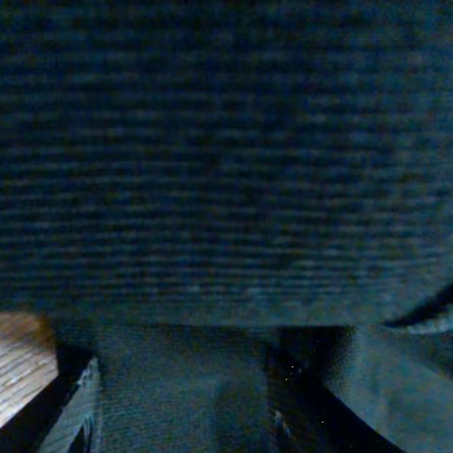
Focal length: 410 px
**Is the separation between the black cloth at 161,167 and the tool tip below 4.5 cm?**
no

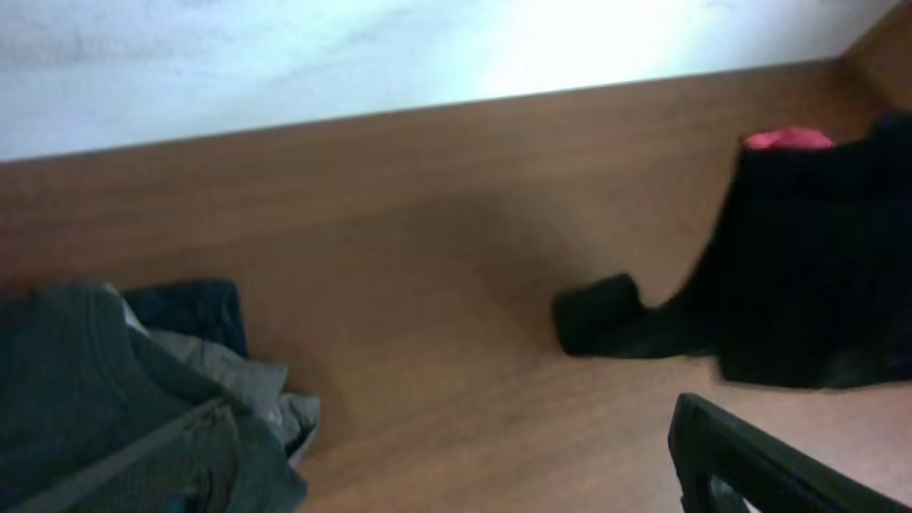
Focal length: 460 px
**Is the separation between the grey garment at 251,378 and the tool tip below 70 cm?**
yes

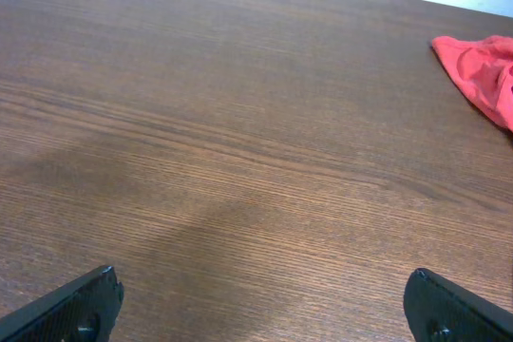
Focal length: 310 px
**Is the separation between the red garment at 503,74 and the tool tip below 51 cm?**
yes

